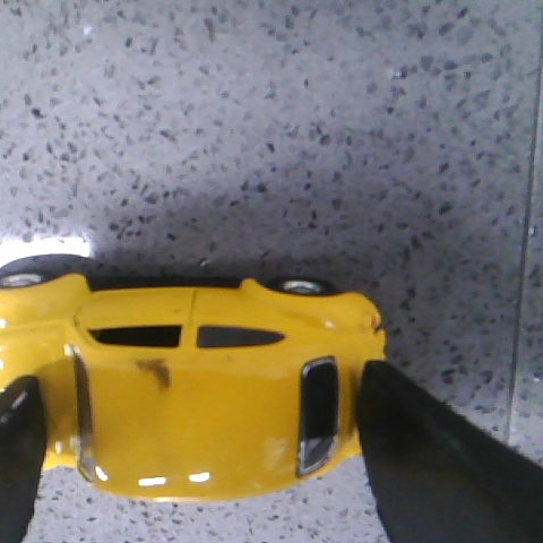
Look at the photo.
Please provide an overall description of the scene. A glossy yellow toy car with dark windows lies on a speckled grey surface, seen from above. Dark gripper fingers are visible at the lower left and lower right, on either side of the car. A thin straight line runs along the surface near the right edge.
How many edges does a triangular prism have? Nine edges
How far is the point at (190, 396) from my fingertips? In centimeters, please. It's 0.9 cm.
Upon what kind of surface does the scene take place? The scene takes place on a grey surface with dark speckles.
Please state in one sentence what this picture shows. The picture shows a yellow toy car on a speckled grey surface, with dark gripper fingers on either side of it.
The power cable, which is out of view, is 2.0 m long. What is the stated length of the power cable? The power cable is 2.0 m long.
